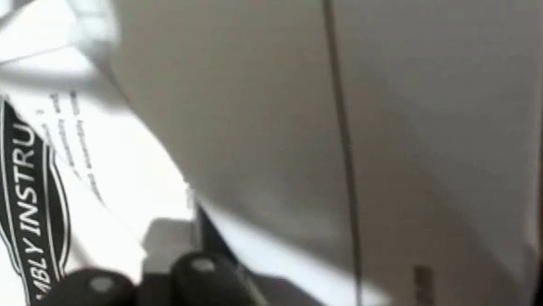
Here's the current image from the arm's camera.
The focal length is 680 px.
**Give me the depth of the point at (248, 229). Measure in centimeters. Roughly is fine. Reply in plain English.**
Its depth is about 13 centimetres.

**At what distance from the camera does the papers at (423, 66) appear (centimeters)? Roughly is fine. Reply in plain English.**
11 centimetres.

**The point at (380, 150) is how far from the camera (centimeters)? Roughly is fine. Reply in plain English.**
Close to 12 centimetres.

**Range to the point at (322, 98) (centimeters)? Roughly is fine. Reply in plain English.**
Somewhere near 12 centimetres.

**What's the distance from my viewpoint to the point at (421, 82) (centimeters)? Roughly is fine. Reply in plain English.**
About 11 centimetres from the camera.

**Find the depth of the point at (469, 256). Measure in centimeters. Roughly is fine. Reply in plain English.**
I'd estimate 13 centimetres.

**Find the distance between the point at (420, 20) and the camera. Measure in centimeters. Roughly is fine. Reply in plain English.**
Looks like 11 centimetres.

**How far would I have to move to get from the point at (420, 20) to the point at (248, 229) in a straight line (centimeters)? Roughly is fine. Reply in plain English.**
About 5 centimetres apart.

